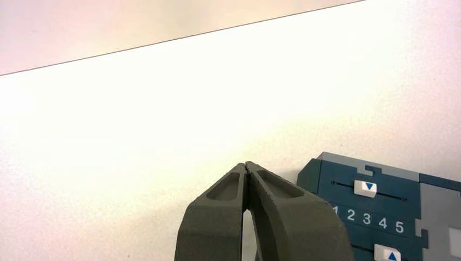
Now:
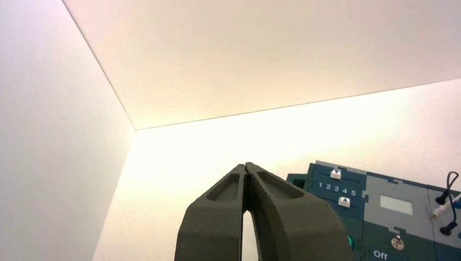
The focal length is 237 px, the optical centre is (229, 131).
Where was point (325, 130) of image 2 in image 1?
[323, 71]
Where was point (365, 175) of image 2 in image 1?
[416, 184]
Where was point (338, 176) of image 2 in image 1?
[371, 194]
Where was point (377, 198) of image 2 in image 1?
[444, 235]
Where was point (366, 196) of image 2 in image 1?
[423, 233]
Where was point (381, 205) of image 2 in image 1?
[453, 253]
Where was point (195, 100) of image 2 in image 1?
[87, 21]
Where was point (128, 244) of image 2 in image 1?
out of view
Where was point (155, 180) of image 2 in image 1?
[34, 184]
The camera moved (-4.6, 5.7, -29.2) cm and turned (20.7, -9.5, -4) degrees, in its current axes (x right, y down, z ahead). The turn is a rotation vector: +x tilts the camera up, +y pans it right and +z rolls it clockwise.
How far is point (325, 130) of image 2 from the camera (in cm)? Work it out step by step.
Same point in image 1: (323, 71)
Lens distortion: small
Corrected for the turn = (323, 71) rotated by (-20.7, 9.5, 4) degrees = (371, 165)
Shift in x = 371 - 325 = 46 px
Pixels from centre = 371 - 229 = 142 px
Depth = (focal length * move right - pixels from centre * move ahead) / shift = (237 * (-4.6) - 142 * (-29.2)) / 46 = (-1090.2 - (-4146.4)) / 46 = 3056.2 / 46 = 66.4 cm
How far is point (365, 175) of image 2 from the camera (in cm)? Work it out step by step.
Same point in image 1: (416, 184)
Lens distortion: small
Corrected for the turn = (416, 184) rotated by (-20.7, 9.5, 4) degrees = (532, 331)
Shift in x = 532 - 365 = 167 px
Pixels from centre = 532 - 229 = 303 px
Depth = (focal length * move right - pixels from centre * move ahead) / shift = (237 * (-4.6) - 303 * (-29.2)) / 167 = (-1090.2 - (-8847.6)) / 167 = 7757.4 / 167 = 46.5 cm
